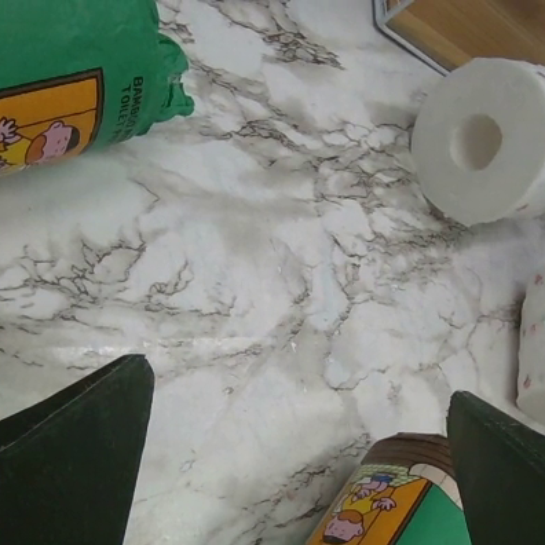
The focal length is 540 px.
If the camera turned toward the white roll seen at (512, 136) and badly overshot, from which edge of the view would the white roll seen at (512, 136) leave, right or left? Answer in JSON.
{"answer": "left"}
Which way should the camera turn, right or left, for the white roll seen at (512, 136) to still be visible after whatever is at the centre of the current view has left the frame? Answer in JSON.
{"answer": "right"}
